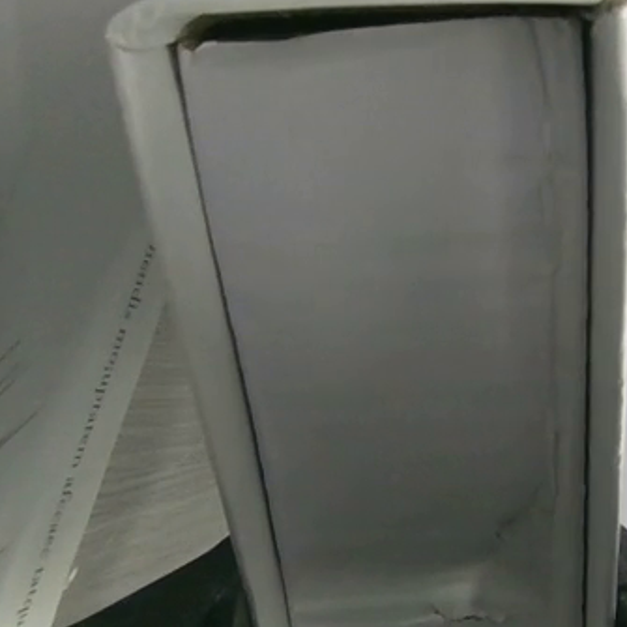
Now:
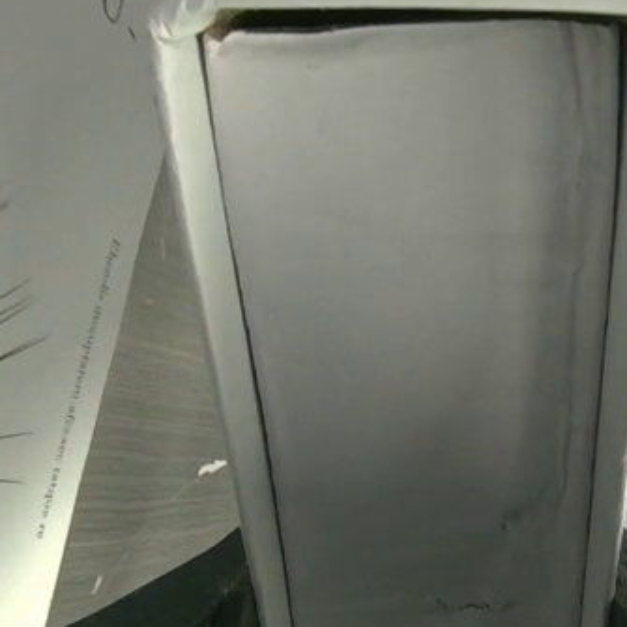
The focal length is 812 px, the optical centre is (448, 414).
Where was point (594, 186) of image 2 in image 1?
moved
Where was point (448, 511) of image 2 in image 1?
moved
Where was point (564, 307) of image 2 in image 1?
moved
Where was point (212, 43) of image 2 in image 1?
moved
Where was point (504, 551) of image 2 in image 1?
moved
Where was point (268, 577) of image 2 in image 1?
on the gripper
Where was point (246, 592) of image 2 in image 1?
on the gripper
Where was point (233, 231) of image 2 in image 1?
moved
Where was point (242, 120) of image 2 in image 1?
moved
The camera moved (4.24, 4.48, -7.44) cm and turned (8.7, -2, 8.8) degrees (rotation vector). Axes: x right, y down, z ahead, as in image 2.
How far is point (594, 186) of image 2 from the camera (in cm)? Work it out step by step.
In image 1: it moved, so can't triangulate
Estimated depth: about 7.5 cm
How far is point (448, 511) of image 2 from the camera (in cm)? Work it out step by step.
In image 1: it moved, so can't triangulate
Estimated depth: about 9.1 cm
